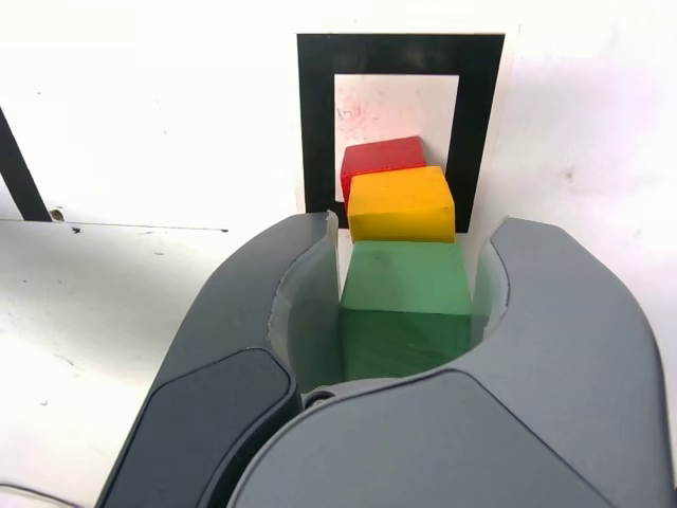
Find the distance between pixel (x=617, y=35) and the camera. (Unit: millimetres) It's roughly 185 millimetres from the lens.
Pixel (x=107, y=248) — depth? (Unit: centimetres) Pixel (x=107, y=248) sits about 27.7 centimetres away.
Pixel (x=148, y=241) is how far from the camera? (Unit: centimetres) 27.1 centimetres.
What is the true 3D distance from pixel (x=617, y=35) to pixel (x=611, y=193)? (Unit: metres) roughly 0.080 metres
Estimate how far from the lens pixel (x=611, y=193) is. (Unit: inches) 8.9 inches.
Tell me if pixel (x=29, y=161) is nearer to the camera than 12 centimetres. No.
